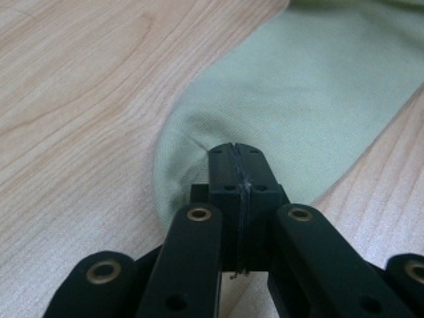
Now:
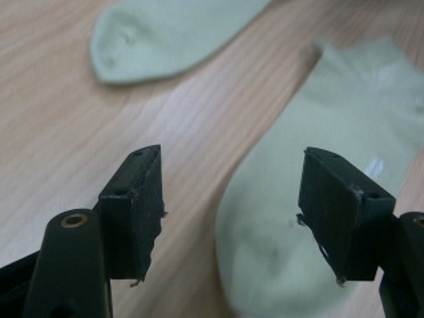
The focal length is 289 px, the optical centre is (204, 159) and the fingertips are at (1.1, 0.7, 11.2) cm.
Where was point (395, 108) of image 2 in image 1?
out of view
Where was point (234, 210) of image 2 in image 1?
out of view
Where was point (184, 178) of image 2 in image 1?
out of view
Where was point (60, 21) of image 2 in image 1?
[107, 101]
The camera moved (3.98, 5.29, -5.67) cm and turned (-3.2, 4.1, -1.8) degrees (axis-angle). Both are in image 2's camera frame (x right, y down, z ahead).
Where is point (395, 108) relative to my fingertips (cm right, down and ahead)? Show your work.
In image 1: out of view, so can't triangulate
Depth ≈ 17.2 cm
Right of the camera = (x − centre x) × depth / focal length = (395 − 204) × 17.2 / 289 = 11.4 cm
Down from the camera = (y − centre y) × depth / focal length = (108 − 159) × 17.2 / 289 = -3.0 cm
Offset = (right, down, depth) − fingertips = (11.4, -3.0, 17.2) − (1.1, 0.7, 11.2) = (10.3, -3.7, 6.0) cm
Between the fingers? no
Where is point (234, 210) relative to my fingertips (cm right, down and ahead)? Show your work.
In image 1: out of view, so can't triangulate
Depth ≈ 14.3 cm
Right of the camera = (x − centre x) × depth / focal length = (234 − 204) × 14.3 / 289 = 1.5 cm
Down from the camera = (y − centre y) × depth / focal length = (210 − 159) × 14.3 / 289 = 2.5 cm
Offset = (right, down, depth) − fingertips = (1.5, 2.5, 14.3) − (1.1, 0.7, 11.2) = (0.4, 1.8, 3.1) cm
Between the fingers? no
